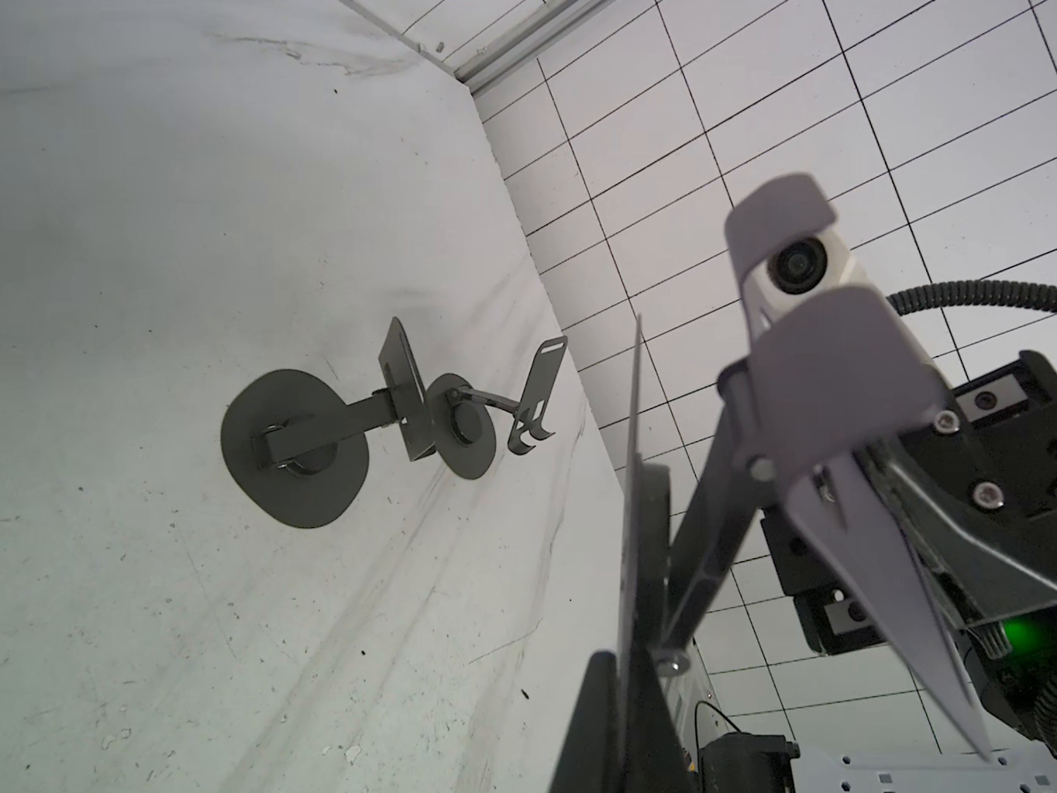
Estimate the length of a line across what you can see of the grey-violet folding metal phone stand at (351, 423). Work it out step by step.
True span ≈ 22.3 cm
Endpoints: (225, 462), (560, 360)
Apparent span = √((560 − 225)² + (462 − 360)²) = 350 px
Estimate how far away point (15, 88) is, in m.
0.231
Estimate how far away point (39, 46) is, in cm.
24.6
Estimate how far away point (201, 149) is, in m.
0.303
